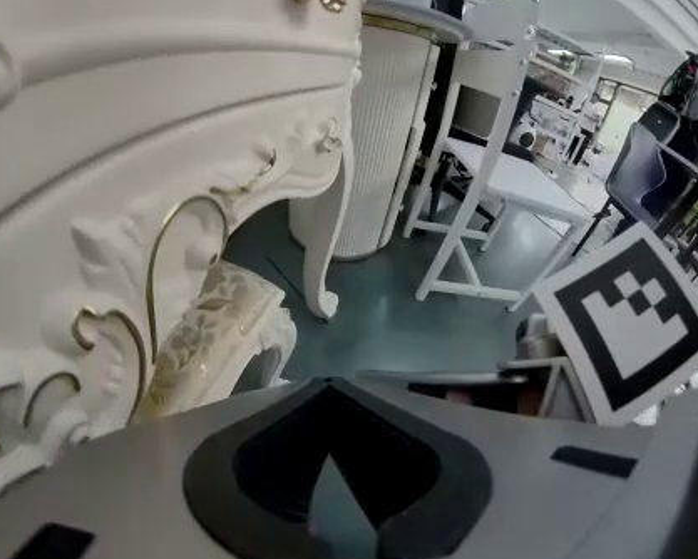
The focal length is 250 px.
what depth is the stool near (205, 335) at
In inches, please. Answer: 8.3 inches
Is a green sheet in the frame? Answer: no
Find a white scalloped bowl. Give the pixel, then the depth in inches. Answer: I'd need a view that shows the white scalloped bowl, and this one doesn't.
